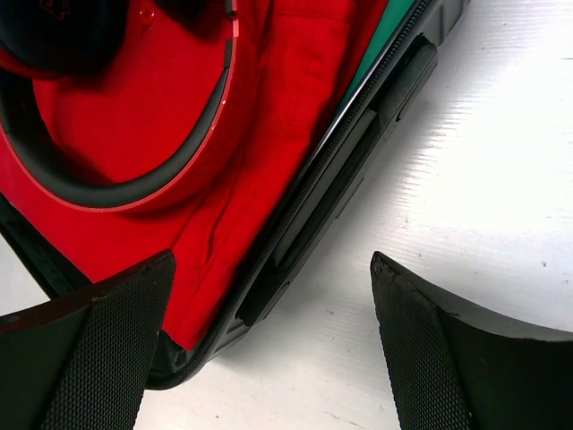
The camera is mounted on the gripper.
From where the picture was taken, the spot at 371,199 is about 292 mm away.
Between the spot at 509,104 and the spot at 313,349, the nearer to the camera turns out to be the spot at 509,104.
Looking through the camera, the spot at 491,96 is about 252 mm away.
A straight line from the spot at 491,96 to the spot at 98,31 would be 282 mm long.
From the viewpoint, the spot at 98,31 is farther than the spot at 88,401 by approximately 154 mm.
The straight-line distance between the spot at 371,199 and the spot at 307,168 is 114 mm.
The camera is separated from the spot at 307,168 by 195 mm.
